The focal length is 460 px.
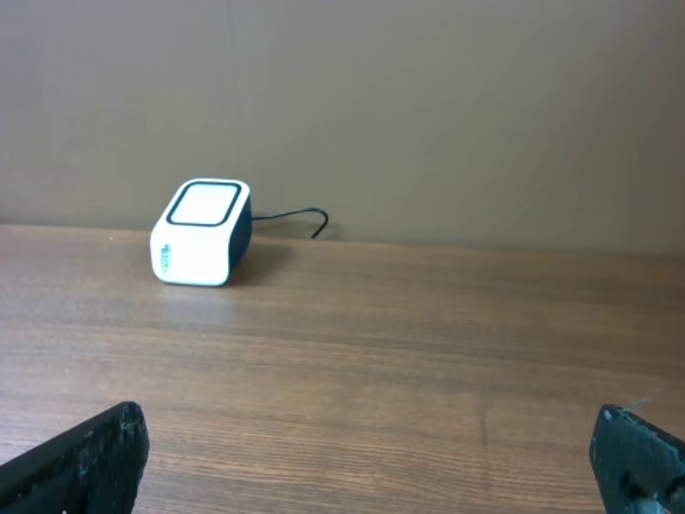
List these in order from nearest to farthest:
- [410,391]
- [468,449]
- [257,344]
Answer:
[468,449], [410,391], [257,344]

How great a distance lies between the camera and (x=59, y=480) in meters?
0.072

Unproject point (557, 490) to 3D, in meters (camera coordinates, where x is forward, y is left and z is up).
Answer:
(0.286, -0.137, -0.149)

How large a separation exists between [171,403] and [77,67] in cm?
46.4

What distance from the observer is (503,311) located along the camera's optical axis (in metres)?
0.473

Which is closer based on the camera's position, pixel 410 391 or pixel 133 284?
pixel 410 391

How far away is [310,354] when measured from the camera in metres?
0.416

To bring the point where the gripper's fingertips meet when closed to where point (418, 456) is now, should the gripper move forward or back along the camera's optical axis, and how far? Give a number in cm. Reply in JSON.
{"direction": "forward", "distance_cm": 21.9}

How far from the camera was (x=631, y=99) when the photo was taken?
514mm

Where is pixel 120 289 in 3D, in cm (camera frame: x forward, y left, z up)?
(52.3, 24.3, -3.5)

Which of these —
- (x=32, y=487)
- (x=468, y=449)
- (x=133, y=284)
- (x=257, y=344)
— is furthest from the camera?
(x=133, y=284)

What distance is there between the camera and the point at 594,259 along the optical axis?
1.917 ft

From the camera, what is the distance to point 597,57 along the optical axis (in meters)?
0.501

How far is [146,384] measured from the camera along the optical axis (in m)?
0.383

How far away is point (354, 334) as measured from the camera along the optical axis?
443mm

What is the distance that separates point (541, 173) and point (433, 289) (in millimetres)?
210

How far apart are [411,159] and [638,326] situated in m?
0.317

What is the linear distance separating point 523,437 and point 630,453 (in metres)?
0.277

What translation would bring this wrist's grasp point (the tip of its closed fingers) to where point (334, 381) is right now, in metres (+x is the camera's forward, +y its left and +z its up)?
(0.288, 0.011, -0.068)

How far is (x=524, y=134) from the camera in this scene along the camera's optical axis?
55.0 cm

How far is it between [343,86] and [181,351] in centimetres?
35.1

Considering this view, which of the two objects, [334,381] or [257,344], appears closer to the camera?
[334,381]

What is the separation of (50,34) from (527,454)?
688mm

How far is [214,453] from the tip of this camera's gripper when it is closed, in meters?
0.262

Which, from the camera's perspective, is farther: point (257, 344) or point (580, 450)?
point (257, 344)

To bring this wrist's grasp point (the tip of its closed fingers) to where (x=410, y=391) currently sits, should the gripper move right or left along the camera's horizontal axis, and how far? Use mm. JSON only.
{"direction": "right", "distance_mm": 50}

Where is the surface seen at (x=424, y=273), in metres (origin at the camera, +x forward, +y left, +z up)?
(0.555, -0.100, -0.020)
